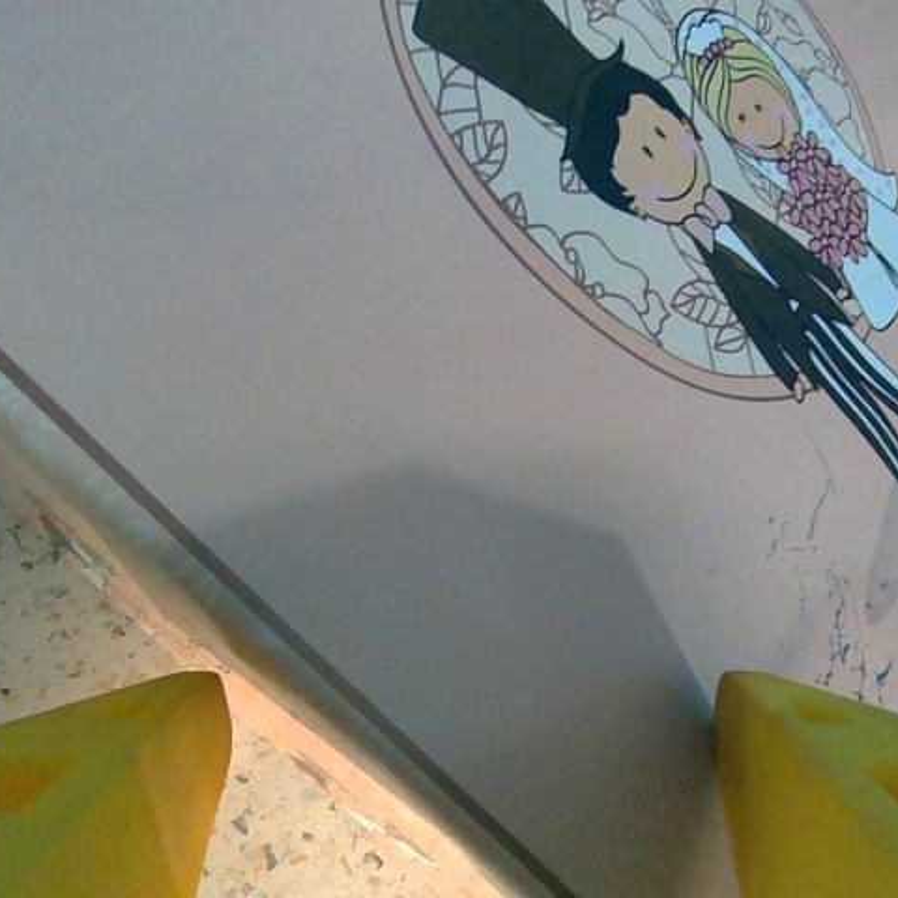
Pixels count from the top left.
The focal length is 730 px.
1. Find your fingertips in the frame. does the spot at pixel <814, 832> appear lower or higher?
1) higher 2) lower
2
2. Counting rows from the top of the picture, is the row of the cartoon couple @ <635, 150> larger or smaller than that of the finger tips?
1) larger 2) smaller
2
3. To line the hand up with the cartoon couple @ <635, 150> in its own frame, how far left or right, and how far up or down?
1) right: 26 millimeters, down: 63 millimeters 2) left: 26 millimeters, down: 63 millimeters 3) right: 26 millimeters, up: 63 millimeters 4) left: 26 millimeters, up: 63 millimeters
3
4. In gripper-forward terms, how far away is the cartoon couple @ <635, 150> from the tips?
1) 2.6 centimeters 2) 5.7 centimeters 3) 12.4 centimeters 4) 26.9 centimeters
2
